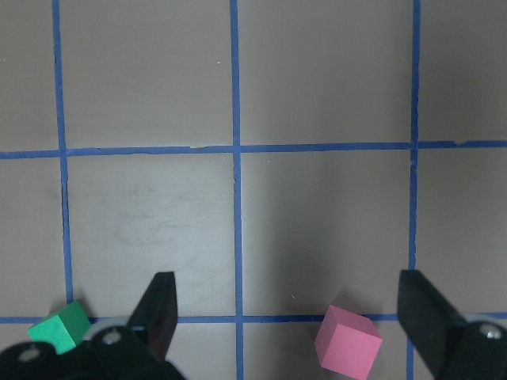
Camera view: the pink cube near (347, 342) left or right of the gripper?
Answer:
right
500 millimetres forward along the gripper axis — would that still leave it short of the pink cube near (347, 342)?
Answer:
no
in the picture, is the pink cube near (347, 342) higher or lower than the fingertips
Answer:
lower
